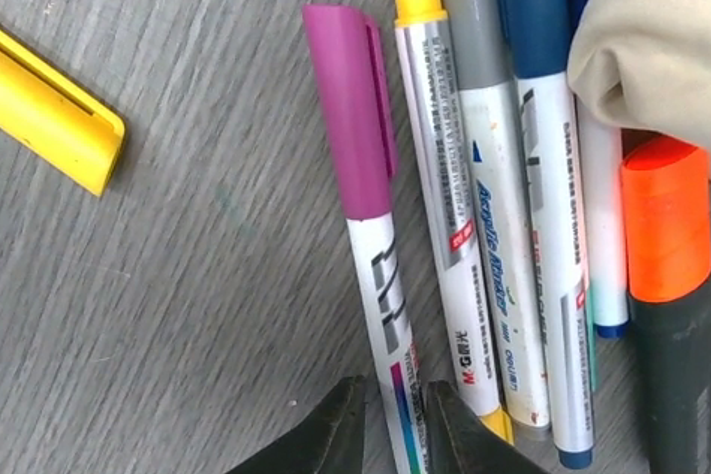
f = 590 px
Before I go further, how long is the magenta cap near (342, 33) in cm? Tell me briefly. Maybe 4.0 cm.
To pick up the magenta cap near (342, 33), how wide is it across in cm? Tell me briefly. Around 1.3 cm across.
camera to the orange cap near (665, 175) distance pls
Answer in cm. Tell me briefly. Maybe 12.4 cm.
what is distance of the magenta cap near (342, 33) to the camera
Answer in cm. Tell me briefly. 10.6 cm from the camera.
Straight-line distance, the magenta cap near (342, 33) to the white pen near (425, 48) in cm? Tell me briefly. roughly 1.8 cm
